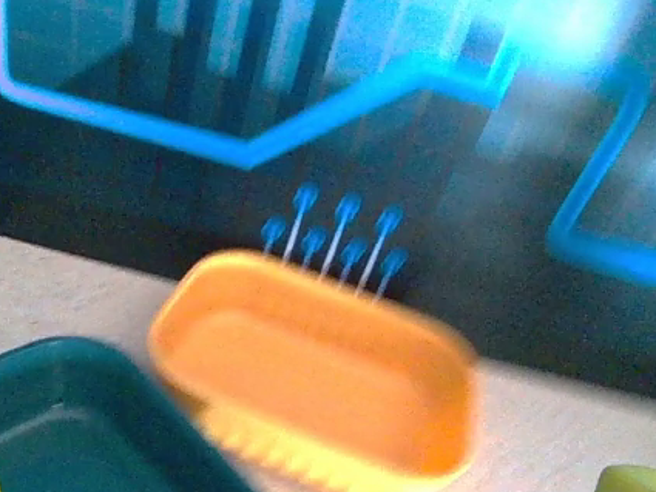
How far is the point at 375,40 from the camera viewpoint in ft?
1.434

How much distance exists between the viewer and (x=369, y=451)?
0.468m

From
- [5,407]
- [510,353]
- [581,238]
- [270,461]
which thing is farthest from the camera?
[510,353]

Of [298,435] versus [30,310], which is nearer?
[298,435]

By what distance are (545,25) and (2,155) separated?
1.448ft

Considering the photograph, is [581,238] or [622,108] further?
[581,238]

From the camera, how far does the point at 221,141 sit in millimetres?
485

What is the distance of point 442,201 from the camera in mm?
508

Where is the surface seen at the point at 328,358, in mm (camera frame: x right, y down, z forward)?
(-1, 101, 535)

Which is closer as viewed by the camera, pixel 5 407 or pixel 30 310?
pixel 5 407

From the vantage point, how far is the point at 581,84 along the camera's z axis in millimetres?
450

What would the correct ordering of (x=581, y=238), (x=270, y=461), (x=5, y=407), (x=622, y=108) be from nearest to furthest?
1. (x=5, y=407)
2. (x=270, y=461)
3. (x=622, y=108)
4. (x=581, y=238)

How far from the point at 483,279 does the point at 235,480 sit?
0.302m

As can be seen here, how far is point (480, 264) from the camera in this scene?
0.540m

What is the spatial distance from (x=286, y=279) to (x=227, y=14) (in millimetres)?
217

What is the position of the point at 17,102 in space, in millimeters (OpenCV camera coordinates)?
(-252, -117, 475)

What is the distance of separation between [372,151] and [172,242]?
19.9cm

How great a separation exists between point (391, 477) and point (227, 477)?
0.354 ft

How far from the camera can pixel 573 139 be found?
1.556 feet

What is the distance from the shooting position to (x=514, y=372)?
60.8cm

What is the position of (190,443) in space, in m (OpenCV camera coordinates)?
(-0.085, 0.123, 0.363)

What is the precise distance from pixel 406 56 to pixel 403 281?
20.3 centimetres

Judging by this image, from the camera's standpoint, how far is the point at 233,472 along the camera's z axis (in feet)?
1.131
